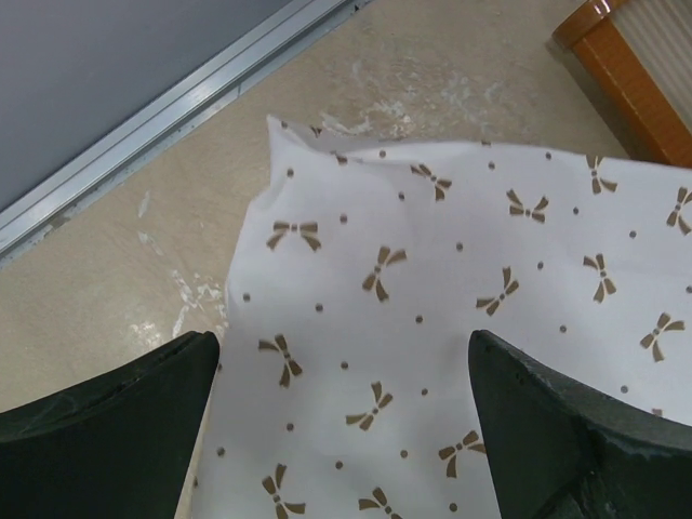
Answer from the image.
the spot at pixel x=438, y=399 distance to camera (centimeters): 15
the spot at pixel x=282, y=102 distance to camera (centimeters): 24
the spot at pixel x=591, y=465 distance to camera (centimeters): 7
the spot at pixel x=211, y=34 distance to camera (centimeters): 26
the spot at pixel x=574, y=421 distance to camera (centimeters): 8
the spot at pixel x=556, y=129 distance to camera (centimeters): 24
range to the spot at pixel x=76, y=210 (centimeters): 27
